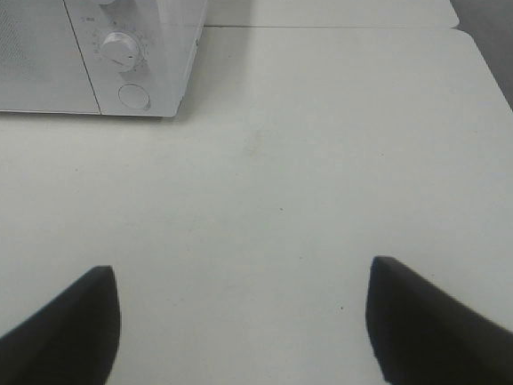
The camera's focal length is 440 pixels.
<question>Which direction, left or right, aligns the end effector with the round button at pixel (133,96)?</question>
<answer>To center on the round button at pixel (133,96), the arm must translate left.</answer>
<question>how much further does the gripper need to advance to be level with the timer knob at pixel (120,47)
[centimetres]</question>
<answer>The gripper's remaining advance to be level with the timer knob at pixel (120,47) is 36.0 cm.</answer>
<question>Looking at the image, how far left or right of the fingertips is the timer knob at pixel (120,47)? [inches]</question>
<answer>The TCP must translate sideways to align with the timer knob at pixel (120,47), by 4.2 in left.</answer>
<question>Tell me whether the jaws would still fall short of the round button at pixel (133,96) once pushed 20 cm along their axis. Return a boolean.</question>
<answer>true</answer>
